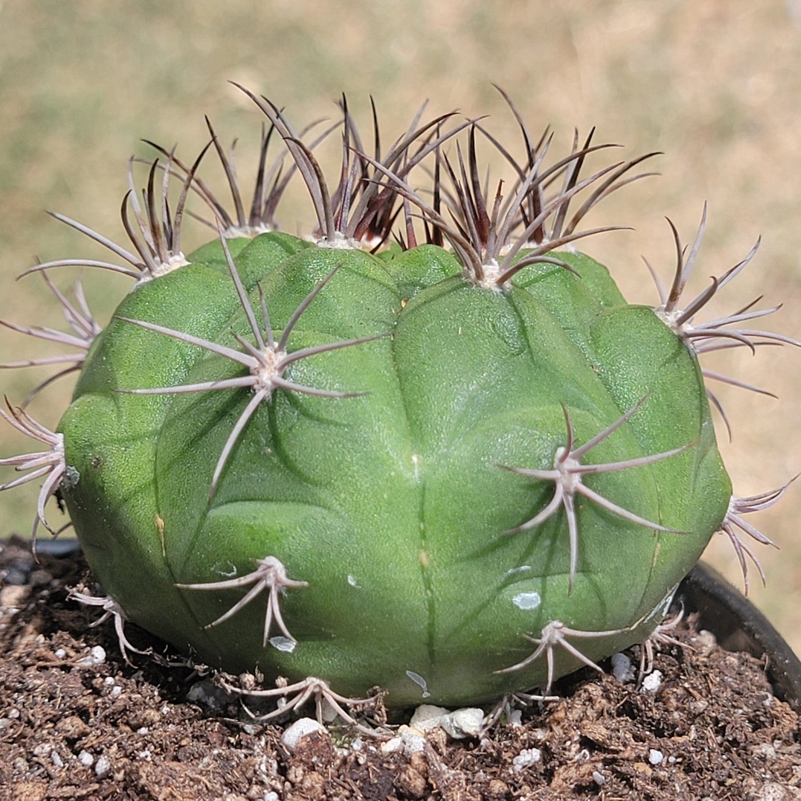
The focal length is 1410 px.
Find the distance between the green cactus body at (392,469) and the camera. Reply in plain English.

Looks like 141 millimeters.

For the log: distance between the small pebble at (448,720) and the green cactus body at (392,469)? Reply in plain English.

Roughly 34 millimeters.

Estimate the real-world distance between the point at (296,684) and the point at (141,493). Reply in plain English.

About 26 millimeters.

Along the viewing direction, how far away is the small pebble at (448,720)? Reply in plain English.

The small pebble at (448,720) sits about 158 millimeters away.

From the viewpoint of this shot, is the point at (490,494) under 200 millimeters away?

yes

From the camera, how far is the point at (141,493)? Reply in plain English.

Estimated at 153 millimeters.

What distance separates the point at (327,325) from the camera? Reply in plain English.

147 millimeters or so.

Does the point at (296,684) sit beyond the 200 millimeters mark from the camera?

no

